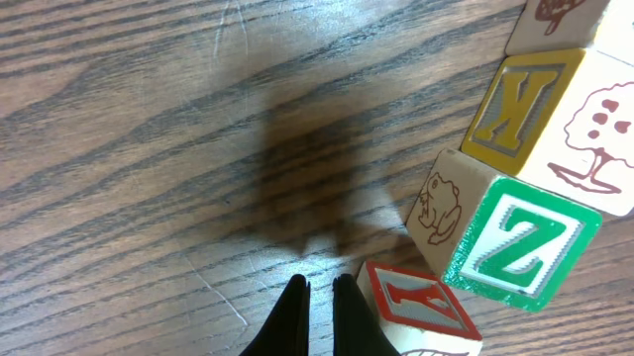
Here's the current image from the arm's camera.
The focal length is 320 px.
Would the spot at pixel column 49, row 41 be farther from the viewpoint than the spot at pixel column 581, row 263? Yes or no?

No

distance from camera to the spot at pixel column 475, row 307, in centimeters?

Approximately 11.8 cm

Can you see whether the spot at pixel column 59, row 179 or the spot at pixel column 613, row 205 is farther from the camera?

The spot at pixel column 59, row 179

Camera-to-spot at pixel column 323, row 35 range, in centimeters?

Approximately 9.0 cm

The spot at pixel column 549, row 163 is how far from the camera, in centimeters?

Approximately 7.1 cm

